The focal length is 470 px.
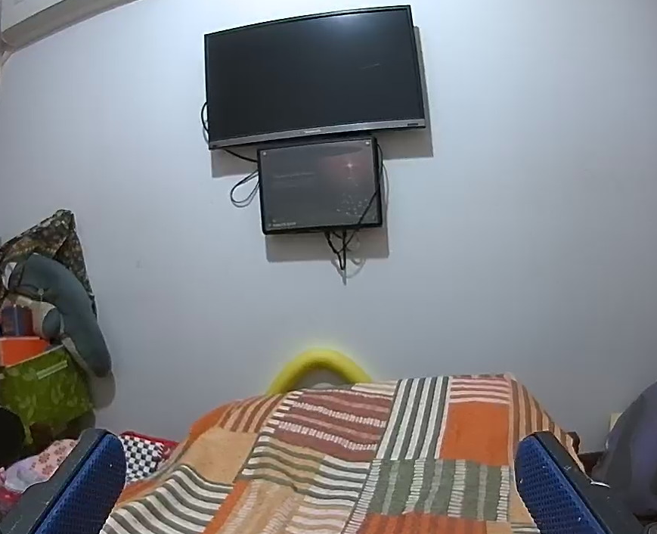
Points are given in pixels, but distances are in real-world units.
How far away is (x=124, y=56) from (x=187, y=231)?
0.789m

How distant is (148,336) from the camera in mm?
1704

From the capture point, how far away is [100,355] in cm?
164.2

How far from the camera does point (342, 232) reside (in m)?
1.557

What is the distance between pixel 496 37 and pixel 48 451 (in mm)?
1924

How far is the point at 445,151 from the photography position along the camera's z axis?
1481mm

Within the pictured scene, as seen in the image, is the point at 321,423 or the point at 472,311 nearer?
the point at 321,423

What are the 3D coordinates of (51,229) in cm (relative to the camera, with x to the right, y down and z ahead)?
(-109.3, -16.9, 162.2)

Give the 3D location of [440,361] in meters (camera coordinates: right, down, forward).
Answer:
(0.385, 0.318, 1.549)

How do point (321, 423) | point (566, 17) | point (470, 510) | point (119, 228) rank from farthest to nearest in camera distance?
1. point (119, 228)
2. point (566, 17)
3. point (321, 423)
4. point (470, 510)

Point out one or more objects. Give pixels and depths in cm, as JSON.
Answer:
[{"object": "TV", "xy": [311, 74], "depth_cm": 145.7}, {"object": "bag", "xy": [646, 448], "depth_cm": 118.0}, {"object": "table", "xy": [484, 426], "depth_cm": 75.3}]

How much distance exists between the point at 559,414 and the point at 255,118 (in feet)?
4.896

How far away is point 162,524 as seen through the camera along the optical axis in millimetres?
549

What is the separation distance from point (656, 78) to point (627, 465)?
138.2 cm

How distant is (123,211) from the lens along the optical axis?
167.1 cm

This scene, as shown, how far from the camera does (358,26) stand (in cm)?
141.9

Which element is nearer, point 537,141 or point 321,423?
point 321,423

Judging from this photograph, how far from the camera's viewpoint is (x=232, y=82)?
1.497 meters
